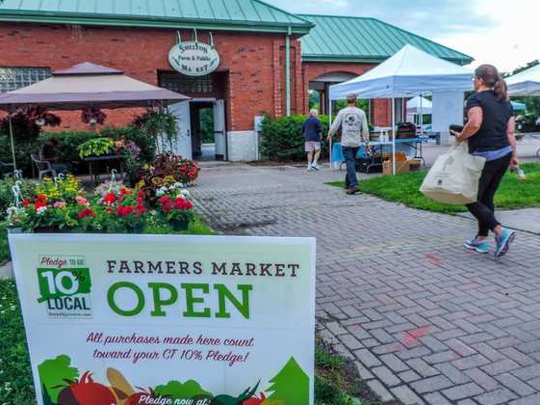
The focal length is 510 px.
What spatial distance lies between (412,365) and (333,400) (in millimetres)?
684

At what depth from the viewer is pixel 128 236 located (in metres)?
1.97

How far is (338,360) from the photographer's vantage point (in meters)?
3.37

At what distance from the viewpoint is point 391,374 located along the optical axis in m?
3.20

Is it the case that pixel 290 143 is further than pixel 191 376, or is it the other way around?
pixel 290 143

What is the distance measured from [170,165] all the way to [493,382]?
8.10 metres

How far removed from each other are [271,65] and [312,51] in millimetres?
4725

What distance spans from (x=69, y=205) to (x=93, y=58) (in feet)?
40.9

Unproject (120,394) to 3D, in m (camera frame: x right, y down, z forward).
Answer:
(-0.61, 0.79, 2.12)

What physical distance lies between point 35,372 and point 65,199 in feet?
14.2

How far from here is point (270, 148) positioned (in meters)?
18.5

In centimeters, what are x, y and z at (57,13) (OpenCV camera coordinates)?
(-651, -580, 1589)

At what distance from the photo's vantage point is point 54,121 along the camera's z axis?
11823 mm

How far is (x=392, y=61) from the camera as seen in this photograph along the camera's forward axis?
12976mm

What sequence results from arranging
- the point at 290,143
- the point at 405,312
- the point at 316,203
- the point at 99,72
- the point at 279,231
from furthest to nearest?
the point at 290,143
the point at 99,72
the point at 316,203
the point at 279,231
the point at 405,312

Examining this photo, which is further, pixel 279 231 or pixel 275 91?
pixel 275 91

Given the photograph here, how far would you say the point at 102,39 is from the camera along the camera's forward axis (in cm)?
1675

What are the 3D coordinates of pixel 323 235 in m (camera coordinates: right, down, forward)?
(0.73, 0.45, 6.85)

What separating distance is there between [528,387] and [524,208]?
19.5ft

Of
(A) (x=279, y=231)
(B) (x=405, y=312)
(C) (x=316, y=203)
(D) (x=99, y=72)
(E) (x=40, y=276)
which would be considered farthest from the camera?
(D) (x=99, y=72)

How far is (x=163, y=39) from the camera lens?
17424 mm

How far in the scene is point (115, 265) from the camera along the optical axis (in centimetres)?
200

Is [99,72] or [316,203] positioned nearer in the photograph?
[316,203]
